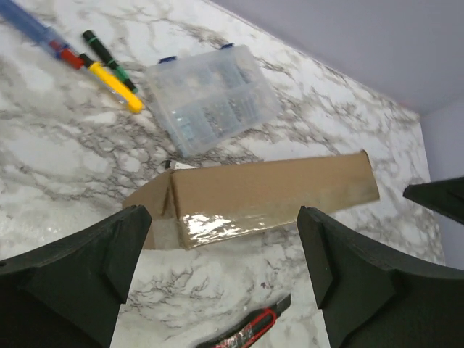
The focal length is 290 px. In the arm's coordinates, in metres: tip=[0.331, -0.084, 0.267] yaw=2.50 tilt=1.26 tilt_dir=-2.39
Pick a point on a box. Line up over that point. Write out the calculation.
Box: at (201, 206)
Where the gripper would land: (173, 232)
Error right in the picture: about 0.019 m
Error up in the picture: about 0.020 m
Picture right, in the arm's axes = (cos(yaw), sin(yaw)) = (cos(2.50), sin(2.50)) = (-0.801, 0.598)
Picture up, in the arm's axes = (-sin(yaw), cos(yaw)) = (-0.598, -0.801)
Move = error right * picture right + error up * picture up = 0.019 * (-0.801, 0.598) + 0.020 * (-0.598, -0.801) = (-0.027, -0.005) m
New position = tip + move = (0.331, -0.084) + (-0.027, -0.005) = (0.304, -0.089) m
Distance to move = sqrt((-0.027)^2 + (-0.005)^2) = 0.027 m
Lined up to begin with (within 0.02 m)? 0.027 >= 0.02, so no
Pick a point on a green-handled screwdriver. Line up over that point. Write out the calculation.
Green-handled screwdriver: at (90, 39)
Where the gripper would land: (173, 232)
Error right in the picture: about -0.087 m
Error up in the picture: about 0.272 m
Picture right, in the arm's axes = (cos(yaw), sin(yaw)) = (cos(2.50), sin(2.50)) = (-0.801, 0.598)
Picture up, in the arm's axes = (-sin(yaw), cos(yaw)) = (-0.598, -0.801)
Move = error right * picture right + error up * picture up = -0.087 * (-0.801, 0.598) + 0.272 * (-0.598, -0.801) = (-0.093, -0.270) m
New position = tip + move = (0.331, -0.084) + (-0.093, -0.270) = (0.238, -0.354) m
Distance to move = sqrt((-0.093)^2 + (-0.270)^2) = 0.286 m
Lined up to begin with (within 0.02 m)? 0.286 >= 0.02, so no
